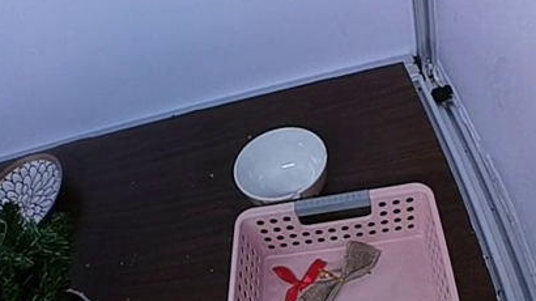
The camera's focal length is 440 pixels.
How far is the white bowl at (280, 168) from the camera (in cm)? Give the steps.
True span ≈ 11.5 cm
Edge pixels: (234, 171), (325, 159)
Span in the image = √((325 - 234)² + (171 - 159)²) = 92 px
Distance from the camera = focal length · true span / span in the image = 440 · 11.5 / 92 = 55.0 cm
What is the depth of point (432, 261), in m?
0.430
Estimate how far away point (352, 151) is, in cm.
60.4
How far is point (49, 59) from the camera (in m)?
0.737
